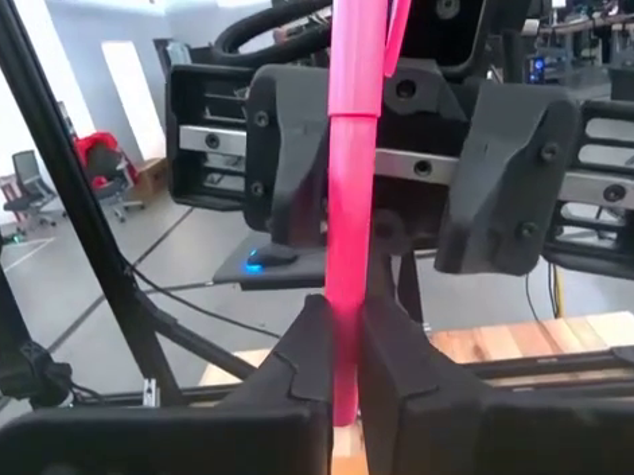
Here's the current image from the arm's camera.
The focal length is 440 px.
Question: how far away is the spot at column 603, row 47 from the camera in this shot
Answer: 16.9 feet

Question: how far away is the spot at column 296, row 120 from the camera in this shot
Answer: 0.4 feet

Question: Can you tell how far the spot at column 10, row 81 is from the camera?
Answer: 1.6 feet

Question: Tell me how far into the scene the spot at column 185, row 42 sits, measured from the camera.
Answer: 17.6 feet

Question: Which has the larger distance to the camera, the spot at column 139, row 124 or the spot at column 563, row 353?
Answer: the spot at column 139, row 124

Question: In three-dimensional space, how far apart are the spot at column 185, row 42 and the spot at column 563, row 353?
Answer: 18.8 feet

